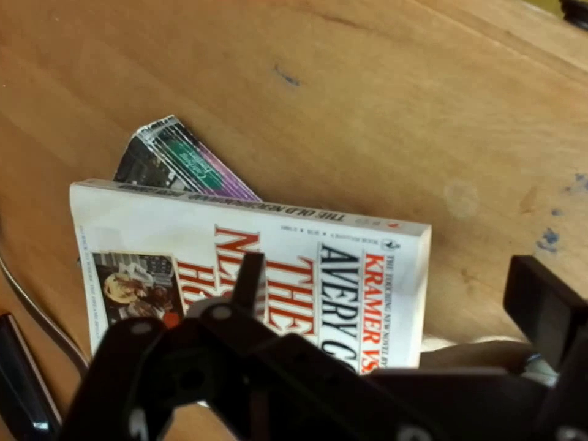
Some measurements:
Measured from the camera, the closer of point (507, 353) and point (516, 416) is point (516, 416).
The depth of point (171, 34) exceeds that of point (197, 220) by 3 cm.
Point (516, 416) and point (197, 220) are 14 cm apart.
In the real scene, point (429, 320) and point (146, 192) are separated by 14 cm, point to point.
The distance between the lens and point (429, 320) is 21 cm.
In camera coordinates, point (229, 268) has a depth of 19 cm.
The camera is separated from point (146, 192) by 21 cm.
